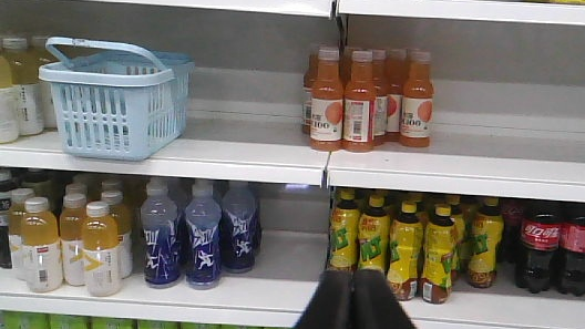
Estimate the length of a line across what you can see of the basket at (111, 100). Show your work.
Real size ≈ 24.3 cm
Edges: (51, 95), (184, 107)
Size in pixels = √((184 - 51)² + (107 - 95)²) = 134 px
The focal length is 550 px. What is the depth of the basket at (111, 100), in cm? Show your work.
Depth = focal length × real size / size in pixels = 550 × 24.3 / 134 = 99.7 cm
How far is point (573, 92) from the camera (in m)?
1.27
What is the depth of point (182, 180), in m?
1.16
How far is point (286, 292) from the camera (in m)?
1.14
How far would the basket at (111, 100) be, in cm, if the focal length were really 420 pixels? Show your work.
Depth = focal length × real size / size in pixels = 420 × 24.3 / 134 = 76.2 cm
